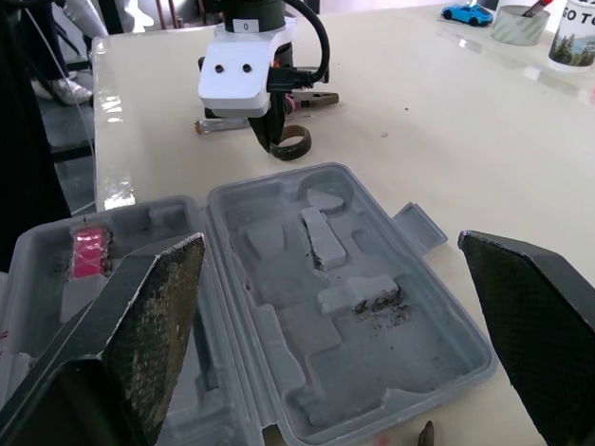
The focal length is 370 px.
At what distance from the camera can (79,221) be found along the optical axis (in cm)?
26.4

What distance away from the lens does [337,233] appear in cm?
27.5

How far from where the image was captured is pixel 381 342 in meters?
0.215

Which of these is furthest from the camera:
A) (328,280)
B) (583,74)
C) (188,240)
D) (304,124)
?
(583,74)

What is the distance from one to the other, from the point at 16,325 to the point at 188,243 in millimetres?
186

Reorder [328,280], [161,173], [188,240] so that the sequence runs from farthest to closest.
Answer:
[161,173], [328,280], [188,240]

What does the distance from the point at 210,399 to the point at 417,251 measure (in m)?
0.155

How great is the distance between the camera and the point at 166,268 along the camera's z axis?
7.4 centimetres

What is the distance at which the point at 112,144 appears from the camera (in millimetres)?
389

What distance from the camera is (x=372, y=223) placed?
0.283 meters

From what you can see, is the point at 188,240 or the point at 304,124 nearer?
the point at 188,240

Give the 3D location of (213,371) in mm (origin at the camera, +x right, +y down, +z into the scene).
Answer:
(-43, 76, 190)

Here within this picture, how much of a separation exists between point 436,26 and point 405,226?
638 mm

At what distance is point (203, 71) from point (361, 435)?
23.5 centimetres

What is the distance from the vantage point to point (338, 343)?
213mm

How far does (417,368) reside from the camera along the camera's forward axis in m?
0.203

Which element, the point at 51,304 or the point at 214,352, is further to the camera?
the point at 51,304

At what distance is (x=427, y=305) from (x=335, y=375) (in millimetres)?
75

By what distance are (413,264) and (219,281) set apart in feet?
0.417

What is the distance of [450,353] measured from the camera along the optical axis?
0.209m

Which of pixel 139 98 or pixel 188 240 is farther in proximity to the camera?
pixel 139 98

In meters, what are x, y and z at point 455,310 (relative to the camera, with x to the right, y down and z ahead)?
(0.094, 0.052, 0.219)

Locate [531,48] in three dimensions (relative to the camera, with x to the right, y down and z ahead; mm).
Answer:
(407, -302, 638)
